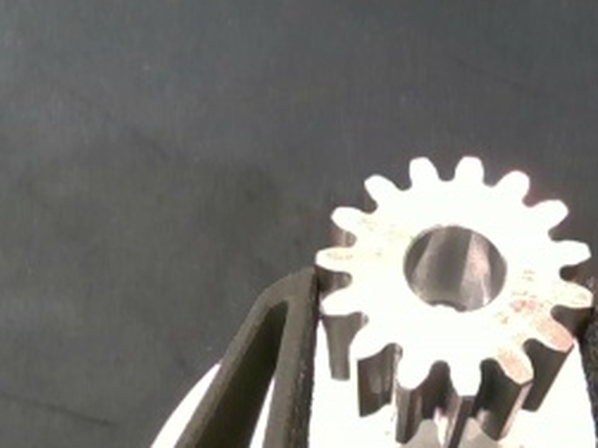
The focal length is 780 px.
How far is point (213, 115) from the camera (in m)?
0.20
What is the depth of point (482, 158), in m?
0.20
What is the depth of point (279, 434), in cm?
8.7
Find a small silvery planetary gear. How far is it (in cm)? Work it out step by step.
Position in the image: (413, 313)
Edges: (322, 310), (589, 295)
Apparent span = sqrt((589 - 322)**2 + (310 - 295)**2) = 267 px
Real span ~ 3.8 cm
Distance from the camera = focal length * real span / apparent span = 780 * 3.8 / 267 = 11.1 cm
